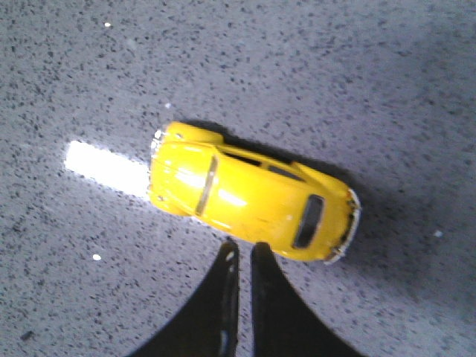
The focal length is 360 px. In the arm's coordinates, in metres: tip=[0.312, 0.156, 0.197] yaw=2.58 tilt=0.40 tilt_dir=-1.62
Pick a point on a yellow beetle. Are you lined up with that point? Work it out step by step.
Yellow beetle: pixel (256, 197)
Where the gripper would land: (263, 238)
Gap right in the image ≈ -0.002 m
Gap up in the image ≈ 0.019 m
Image right, in the arm's axes = (cos(yaw), sin(yaw)) = (cos(2.58), sin(2.58)) = (-0.846, 0.533)
Image up, in the arm's axes = (-sin(yaw), cos(yaw)) = (-0.533, -0.846)
Move = gap right * image right + gap up * image up = -0.002 * (-0.846, 0.533) + 0.019 * (-0.533, -0.846) = (-0.008, -0.017) m
Target = tip + move = (0.312, 0.156) + (-0.008, -0.017) = (0.304, 0.139) m
Length of the move = sqrt((-0.008)^2 + (-0.017)^2) = 0.019 m
Lined up (within 0.02 m)? 0.019 < 0.02, so yes
